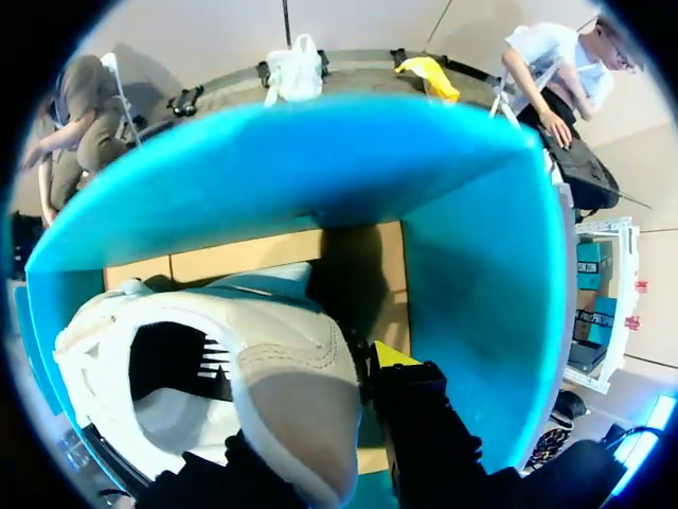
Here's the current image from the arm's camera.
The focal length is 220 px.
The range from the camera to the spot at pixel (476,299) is 89 millimetres.
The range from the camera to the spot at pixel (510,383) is 63 millimetres.
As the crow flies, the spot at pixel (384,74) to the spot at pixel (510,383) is 1496 millimetres.
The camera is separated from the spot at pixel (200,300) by 72 millimetres.
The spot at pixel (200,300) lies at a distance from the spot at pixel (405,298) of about 151 millimetres.
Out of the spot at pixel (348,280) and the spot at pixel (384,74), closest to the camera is the spot at pixel (348,280).
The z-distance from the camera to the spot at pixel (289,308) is 81 millimetres.
